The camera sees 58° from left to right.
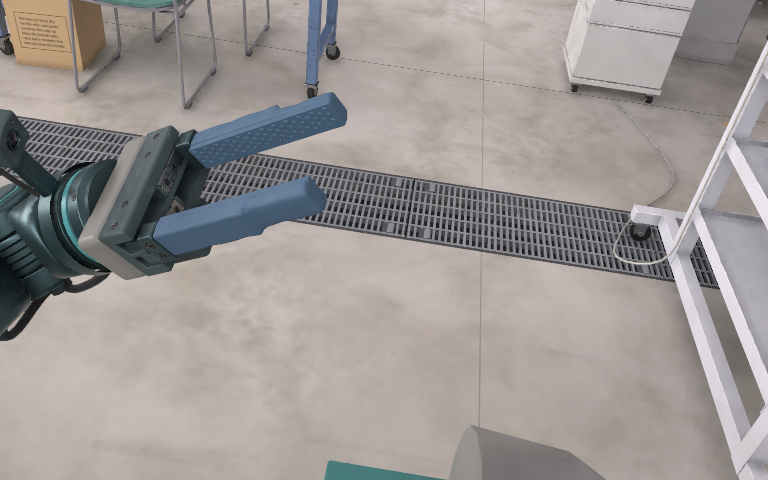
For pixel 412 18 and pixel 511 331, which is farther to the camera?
pixel 412 18

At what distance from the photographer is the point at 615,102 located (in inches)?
145.33

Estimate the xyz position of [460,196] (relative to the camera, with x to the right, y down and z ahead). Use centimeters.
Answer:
(31.3, -17.8, 285.3)

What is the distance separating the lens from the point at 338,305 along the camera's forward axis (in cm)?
228.1

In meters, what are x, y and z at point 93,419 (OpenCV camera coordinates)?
(-0.769, 0.475, 1.846)

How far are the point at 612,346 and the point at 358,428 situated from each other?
0.904 meters

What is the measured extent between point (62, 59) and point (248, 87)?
2.871 feet

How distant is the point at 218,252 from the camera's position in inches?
95.34

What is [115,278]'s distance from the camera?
7.439 ft

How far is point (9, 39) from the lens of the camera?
11.000 feet

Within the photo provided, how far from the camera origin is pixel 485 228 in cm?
272.4

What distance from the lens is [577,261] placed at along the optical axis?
2.600 meters

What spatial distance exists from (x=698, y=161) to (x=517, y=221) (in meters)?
1.136

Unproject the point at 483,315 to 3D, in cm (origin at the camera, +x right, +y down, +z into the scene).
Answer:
(33.1, 25.1, 231.8)

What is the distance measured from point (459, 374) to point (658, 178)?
62.76 inches

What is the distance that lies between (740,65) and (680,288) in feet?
8.561

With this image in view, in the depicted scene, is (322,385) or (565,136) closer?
(322,385)

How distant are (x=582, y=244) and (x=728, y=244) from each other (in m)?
0.608

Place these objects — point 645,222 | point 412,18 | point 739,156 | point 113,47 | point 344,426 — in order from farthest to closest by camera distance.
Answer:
point 412,18 > point 113,47 > point 645,222 > point 739,156 > point 344,426

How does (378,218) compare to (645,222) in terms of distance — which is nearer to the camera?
(645,222)

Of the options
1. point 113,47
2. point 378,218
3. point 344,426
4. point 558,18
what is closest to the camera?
point 344,426

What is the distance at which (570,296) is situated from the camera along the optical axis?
244.0 cm

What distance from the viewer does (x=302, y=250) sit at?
2.478 meters
